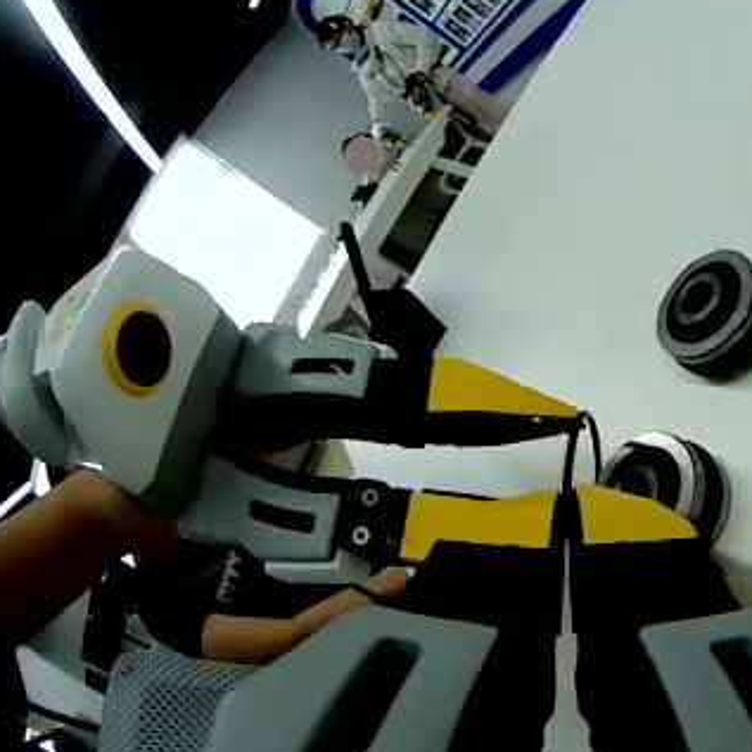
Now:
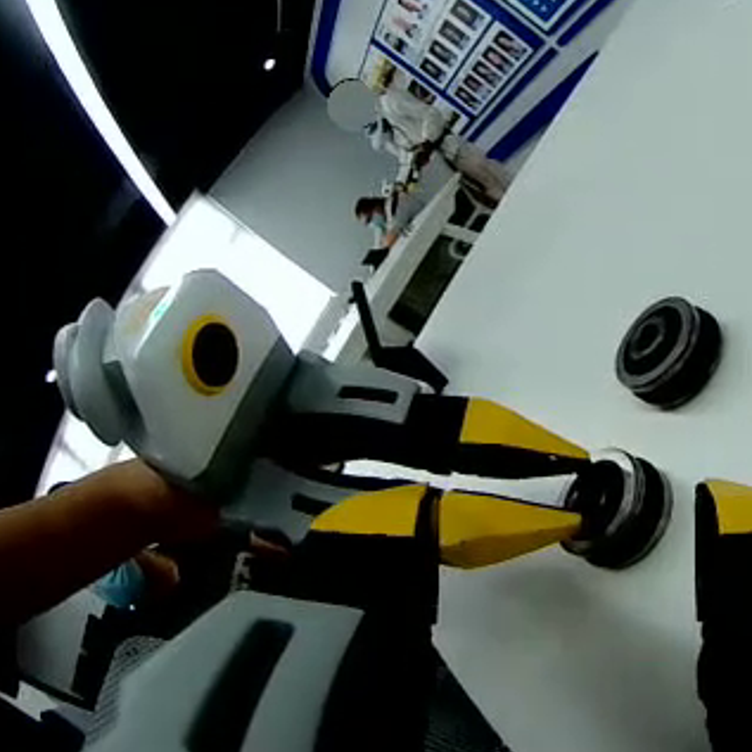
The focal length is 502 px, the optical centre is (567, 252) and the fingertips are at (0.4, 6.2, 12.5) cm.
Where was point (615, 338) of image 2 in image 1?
[654, 295]
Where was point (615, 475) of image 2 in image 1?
[668, 469]
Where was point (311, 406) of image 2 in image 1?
[262, 389]
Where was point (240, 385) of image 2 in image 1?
[179, 378]
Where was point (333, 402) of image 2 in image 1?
[284, 380]
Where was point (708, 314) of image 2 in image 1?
out of view
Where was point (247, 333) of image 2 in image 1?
[180, 318]
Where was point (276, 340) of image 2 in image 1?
[217, 319]
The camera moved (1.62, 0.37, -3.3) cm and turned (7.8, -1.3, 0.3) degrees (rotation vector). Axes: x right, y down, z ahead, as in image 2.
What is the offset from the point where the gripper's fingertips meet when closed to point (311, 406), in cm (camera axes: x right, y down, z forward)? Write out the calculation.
In image 1: (262, 389)
Lens distortion: too large to triangulate
Depth by eye ≈ 17.3 cm
Right of the camera ≈ -10.1 cm
Down from the camera ≈ 6.1 cm
From the fingertips = (right, down, depth) − fingertips = (-10.1, 6.1, 17.3) − (0.4, 6.2, 12.5) = (-10.5, -0.1, 4.8) cm
If I closed now, would that point be between the fingertips? no
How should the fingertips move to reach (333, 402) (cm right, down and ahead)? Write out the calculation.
In image 1: (284, 380)
Lens distortion: too large to triangulate
Depth by eye ≈ 17.6 cm
Right of the camera ≈ -9.2 cm
Down from the camera ≈ 5.9 cm
From the fingertips = (right, down, depth) − fingertips = (-9.2, 5.9, 17.6) − (0.4, 6.2, 12.5) = (-9.6, -0.3, 5.1) cm
If I closed now, would that point be between the fingertips? no
